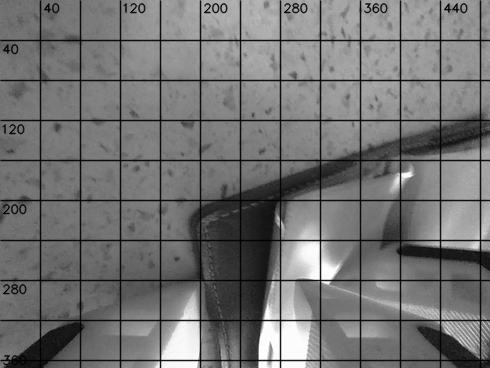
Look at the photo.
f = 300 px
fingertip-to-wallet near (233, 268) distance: 0.9 centimeters
